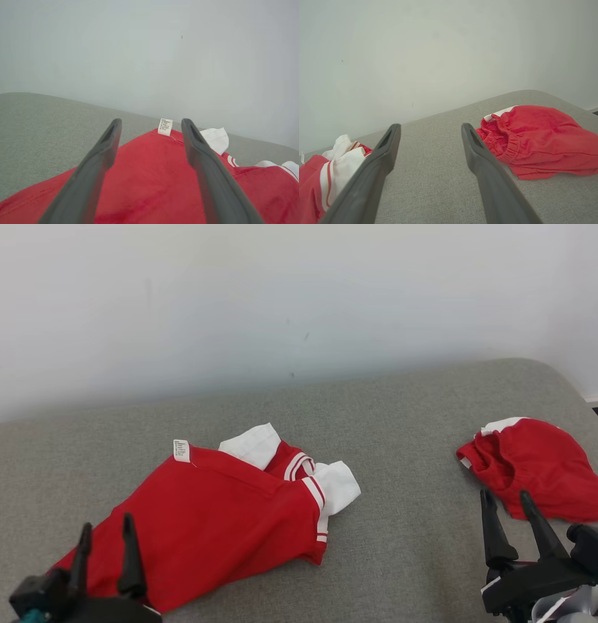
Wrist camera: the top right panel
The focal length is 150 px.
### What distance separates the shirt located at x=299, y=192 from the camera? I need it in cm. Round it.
about 19 centimeters

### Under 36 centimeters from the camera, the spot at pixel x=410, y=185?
yes

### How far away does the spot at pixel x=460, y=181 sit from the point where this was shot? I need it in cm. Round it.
about 25 centimeters

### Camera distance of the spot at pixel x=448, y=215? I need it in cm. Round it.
about 21 centimeters

